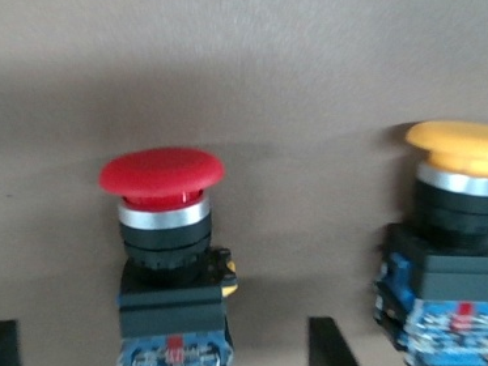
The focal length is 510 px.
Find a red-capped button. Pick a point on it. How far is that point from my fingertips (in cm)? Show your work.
Where the fingertips would meet: pixel (163, 328), depth ≈ 16.4 cm
Red-capped button: pixel (165, 178), depth ≈ 15.0 cm
Forward = object depth - fingertip depth = 15.0 - 16.4 = -1.4 cm
Right of the fingertips ≈ 0.2 cm
Down from the fingertips ≈ -5.0 cm
Distance = sqrt(forward^2 + right^2 + down^2) = sqrt((-1.4)^2 + 0.2^2 + (-5.0)^2) = 5.2 cm
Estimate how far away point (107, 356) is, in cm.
18.8
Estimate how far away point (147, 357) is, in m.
0.159
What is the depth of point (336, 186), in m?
0.179
